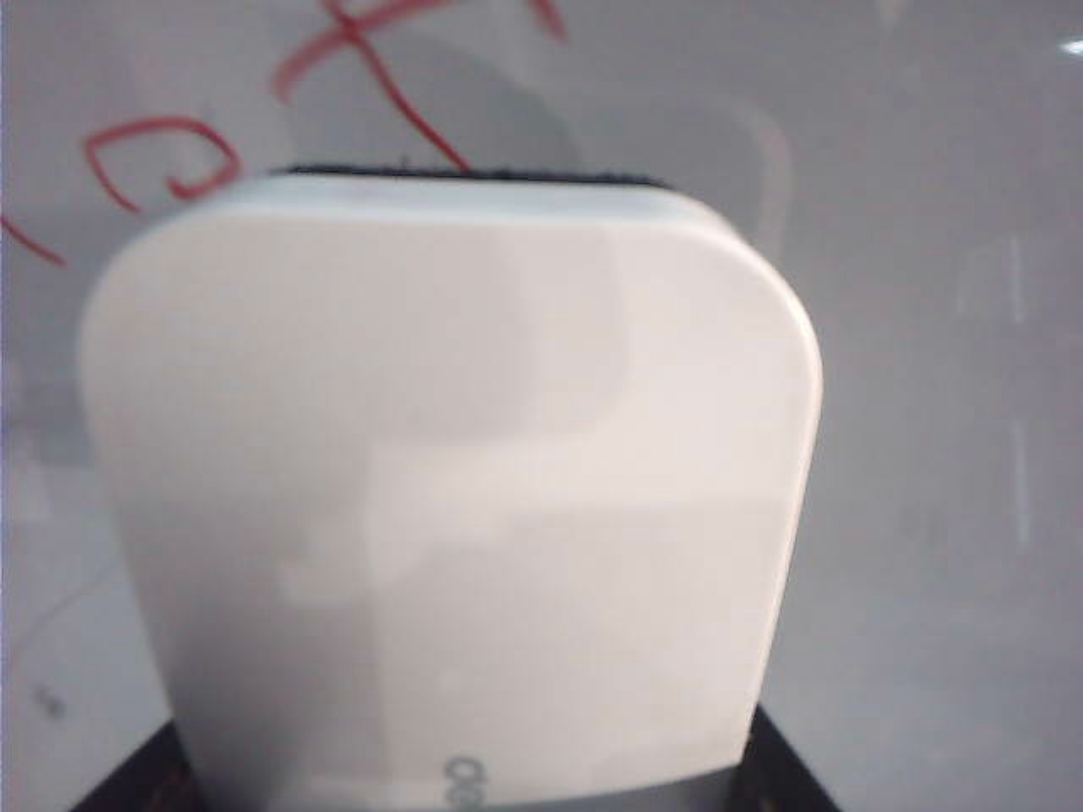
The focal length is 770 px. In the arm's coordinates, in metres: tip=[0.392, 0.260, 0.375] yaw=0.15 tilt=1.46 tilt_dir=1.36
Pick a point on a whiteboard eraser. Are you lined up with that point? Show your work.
Whiteboard eraser: pixel (452, 447)
Going straight down, the gripper lands at: (479, 702)
Gap right in the picture ≈ -0.038 m
Gap up in the picture ≈ 0.012 m
Picture right, in the arm's axes = (cos(yaw), sin(yaw)) = (cos(0.15), sin(0.15)) = (0.989, 0.149)
Picture up, in the arm's axes = (-sin(yaw), cos(yaw)) = (-0.149, 0.989)
Move = gap right × picture right + gap up × picture up = -0.038 × (0.989, 0.149) + 0.012 × (-0.149, 0.989) = (-0.039, 0.006) m
Target = tip + move = (0.392, 0.260) + (-0.039, 0.006) = (0.353, 0.266) m
Distance to move = √((-0.039)² + 0.006²) = 0.039 m
Lined up (within 0.02 m)? 0.039 ≥ 0.02, so no
